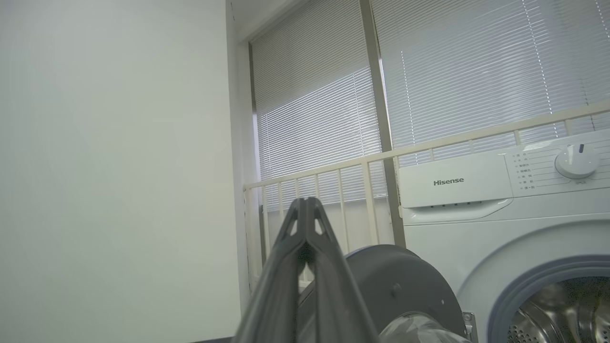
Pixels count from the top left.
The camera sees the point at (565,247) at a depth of 0.372 meters.
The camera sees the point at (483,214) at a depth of 0.444 meters.
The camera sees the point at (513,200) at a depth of 0.419 meters.
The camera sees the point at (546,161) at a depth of 0.398 meters.
